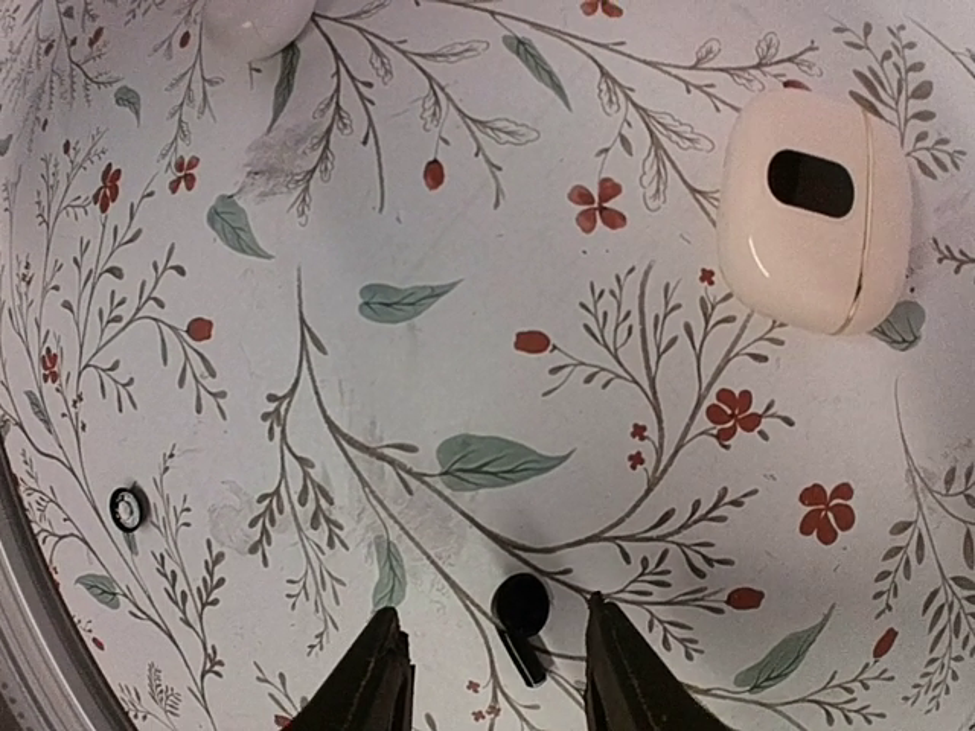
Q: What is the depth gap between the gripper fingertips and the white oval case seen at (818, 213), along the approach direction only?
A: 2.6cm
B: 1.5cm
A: A
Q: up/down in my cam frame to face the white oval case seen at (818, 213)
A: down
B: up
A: B
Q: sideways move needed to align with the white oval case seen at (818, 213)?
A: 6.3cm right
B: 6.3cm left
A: A
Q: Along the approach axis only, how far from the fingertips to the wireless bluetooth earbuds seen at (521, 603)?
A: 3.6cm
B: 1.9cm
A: B
